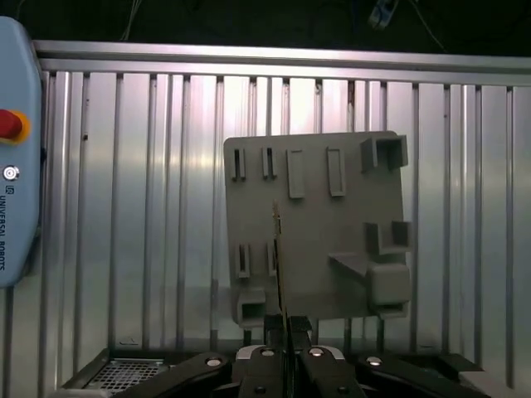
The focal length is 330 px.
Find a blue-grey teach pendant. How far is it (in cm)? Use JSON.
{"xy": [16, 166], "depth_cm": 34.9}
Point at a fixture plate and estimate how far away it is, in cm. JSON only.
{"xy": [316, 225], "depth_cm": 38.1}
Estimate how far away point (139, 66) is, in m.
0.39
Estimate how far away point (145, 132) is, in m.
0.39
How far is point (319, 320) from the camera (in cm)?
38.5
